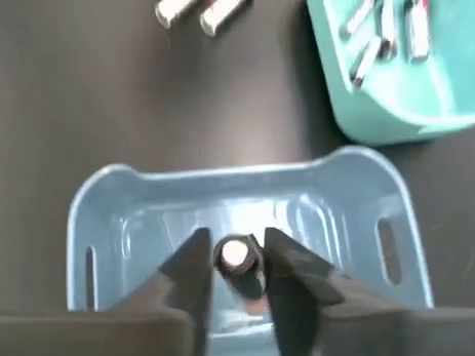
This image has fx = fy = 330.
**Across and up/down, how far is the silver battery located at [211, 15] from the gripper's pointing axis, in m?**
left 0.003 m, up 0.086 m

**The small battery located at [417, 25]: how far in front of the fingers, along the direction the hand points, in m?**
0.160 m

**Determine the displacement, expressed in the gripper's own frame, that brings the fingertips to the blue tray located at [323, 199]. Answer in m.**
right 0.064 m, down 0.023 m, forward 0.091 m

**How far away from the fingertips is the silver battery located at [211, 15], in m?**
0.187 m

